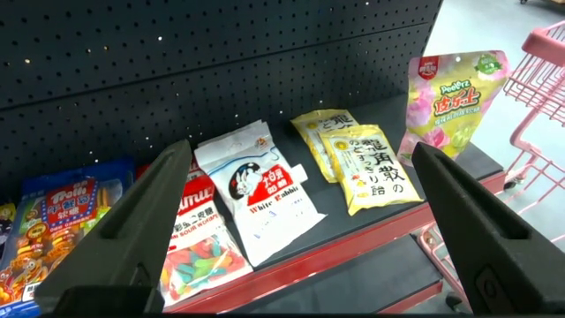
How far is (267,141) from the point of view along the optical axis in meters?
0.527

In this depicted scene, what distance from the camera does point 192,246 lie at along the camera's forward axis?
0.413m

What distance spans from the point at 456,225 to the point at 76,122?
1.802ft

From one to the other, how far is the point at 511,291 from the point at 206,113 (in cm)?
53.3

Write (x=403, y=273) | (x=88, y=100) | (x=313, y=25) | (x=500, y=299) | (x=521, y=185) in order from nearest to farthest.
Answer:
(x=500, y=299) < (x=88, y=100) < (x=313, y=25) < (x=403, y=273) < (x=521, y=185)

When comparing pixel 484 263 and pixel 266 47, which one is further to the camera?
pixel 266 47

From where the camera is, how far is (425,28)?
24.31 inches

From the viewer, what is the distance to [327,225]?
0.464m

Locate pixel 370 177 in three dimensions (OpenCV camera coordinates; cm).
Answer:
(15.3, 2.4, 49.9)

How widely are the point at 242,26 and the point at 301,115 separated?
228 mm

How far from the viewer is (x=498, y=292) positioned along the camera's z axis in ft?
0.248

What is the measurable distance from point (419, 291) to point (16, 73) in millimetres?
971

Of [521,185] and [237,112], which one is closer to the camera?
[237,112]

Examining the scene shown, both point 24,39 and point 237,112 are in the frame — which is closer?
point 24,39

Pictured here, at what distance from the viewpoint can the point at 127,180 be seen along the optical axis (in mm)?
501

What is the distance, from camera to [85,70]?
16.82 inches

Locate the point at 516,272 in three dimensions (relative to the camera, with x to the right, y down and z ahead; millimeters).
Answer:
(56, 26, 69)

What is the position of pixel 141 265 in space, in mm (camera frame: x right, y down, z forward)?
(-40, 29, 82)

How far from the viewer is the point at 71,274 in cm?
6.7

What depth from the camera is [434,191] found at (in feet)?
0.360

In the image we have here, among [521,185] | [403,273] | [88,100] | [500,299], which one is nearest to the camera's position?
[500,299]

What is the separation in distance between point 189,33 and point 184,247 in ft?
1.076

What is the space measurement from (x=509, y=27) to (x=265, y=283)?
329.4cm
